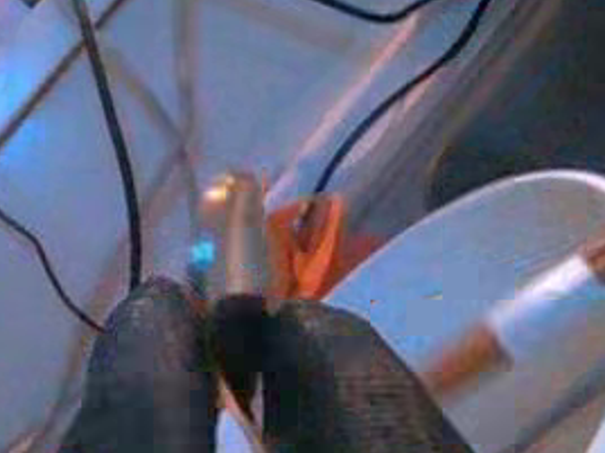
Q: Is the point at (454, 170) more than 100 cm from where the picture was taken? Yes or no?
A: No
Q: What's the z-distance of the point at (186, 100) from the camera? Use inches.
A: 22.6 in
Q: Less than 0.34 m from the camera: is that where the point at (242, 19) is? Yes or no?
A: No
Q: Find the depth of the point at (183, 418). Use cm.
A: 7.4 cm
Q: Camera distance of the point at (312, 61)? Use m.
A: 0.596 m
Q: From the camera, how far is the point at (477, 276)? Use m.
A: 0.238 m
